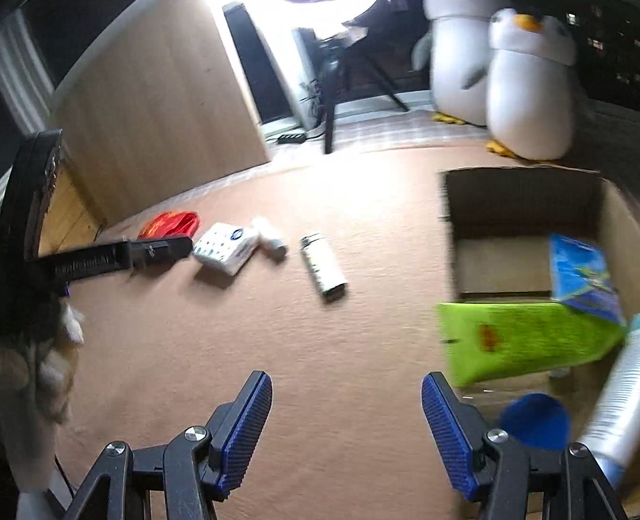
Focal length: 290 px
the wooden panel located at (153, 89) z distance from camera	44 cm
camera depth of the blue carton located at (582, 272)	16 cm
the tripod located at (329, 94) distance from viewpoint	42 cm
